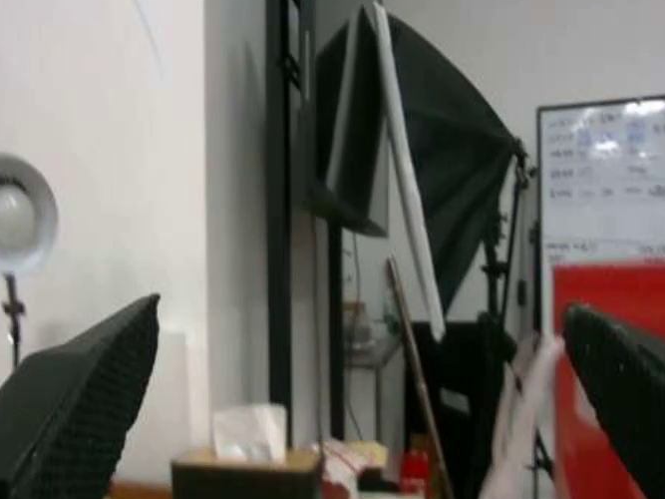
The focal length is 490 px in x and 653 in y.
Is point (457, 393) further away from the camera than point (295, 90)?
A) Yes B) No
A
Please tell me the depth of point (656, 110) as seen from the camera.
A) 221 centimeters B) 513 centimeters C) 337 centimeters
A
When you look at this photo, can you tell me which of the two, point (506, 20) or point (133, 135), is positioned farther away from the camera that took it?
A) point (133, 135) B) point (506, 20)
B
